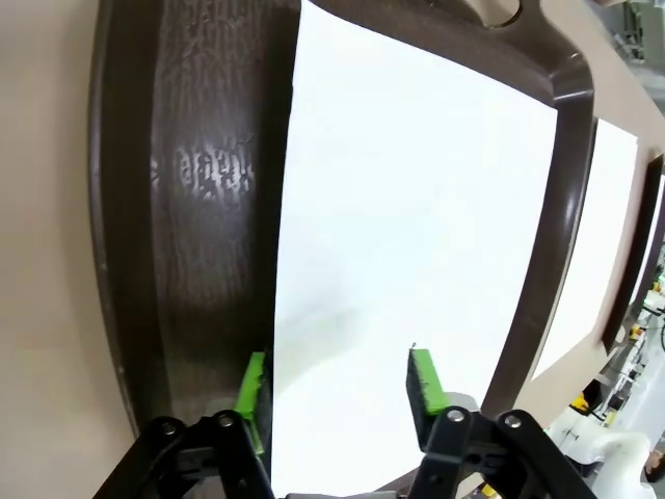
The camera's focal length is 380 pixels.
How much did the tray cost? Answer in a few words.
Can't tell from the photo
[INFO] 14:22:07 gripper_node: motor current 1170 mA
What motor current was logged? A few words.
1170 mA
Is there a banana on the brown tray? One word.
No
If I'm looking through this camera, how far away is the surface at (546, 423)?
~53.8 cm
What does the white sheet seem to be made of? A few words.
Paper, it seems
